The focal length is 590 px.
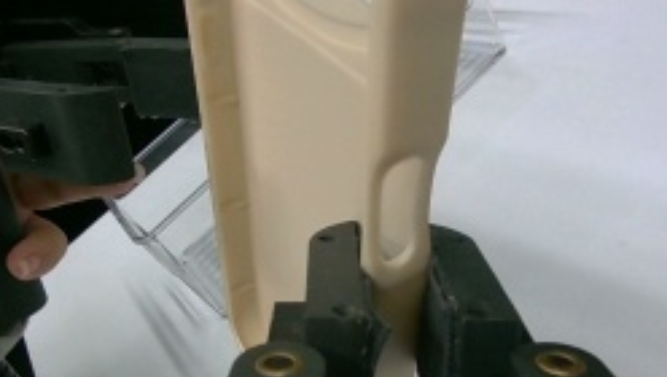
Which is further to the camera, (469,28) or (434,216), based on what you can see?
(469,28)

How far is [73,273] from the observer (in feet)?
1.572

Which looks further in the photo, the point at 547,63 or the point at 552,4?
the point at 552,4

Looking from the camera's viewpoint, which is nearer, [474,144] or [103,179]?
[103,179]

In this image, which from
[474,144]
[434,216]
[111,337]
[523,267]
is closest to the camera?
[523,267]

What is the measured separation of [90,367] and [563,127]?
0.319 metres

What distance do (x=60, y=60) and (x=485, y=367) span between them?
18.2 centimetres

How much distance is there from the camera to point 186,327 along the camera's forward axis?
347mm

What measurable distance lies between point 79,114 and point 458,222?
0.202 metres

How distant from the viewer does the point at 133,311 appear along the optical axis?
39.2 centimetres

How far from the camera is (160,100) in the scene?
19.0cm

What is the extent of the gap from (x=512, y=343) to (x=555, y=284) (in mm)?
183

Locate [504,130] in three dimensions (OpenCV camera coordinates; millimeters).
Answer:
(95, -32, 329)

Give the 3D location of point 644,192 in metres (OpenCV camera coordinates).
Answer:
(0.133, 0.002, 0.249)

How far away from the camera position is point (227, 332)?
12.74 inches

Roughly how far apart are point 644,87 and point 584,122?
3.3 centimetres

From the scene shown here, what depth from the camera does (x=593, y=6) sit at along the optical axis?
1.223 ft

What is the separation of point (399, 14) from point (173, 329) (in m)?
0.328

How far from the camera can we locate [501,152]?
316 mm

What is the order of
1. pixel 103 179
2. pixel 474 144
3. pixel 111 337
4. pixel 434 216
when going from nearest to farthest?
pixel 103 179 < pixel 434 216 < pixel 474 144 < pixel 111 337

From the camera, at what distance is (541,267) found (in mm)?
248

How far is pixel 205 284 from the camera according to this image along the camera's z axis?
0.364m

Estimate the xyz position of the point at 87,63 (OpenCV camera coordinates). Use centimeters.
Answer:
(-8.2, -4.1, 19.9)
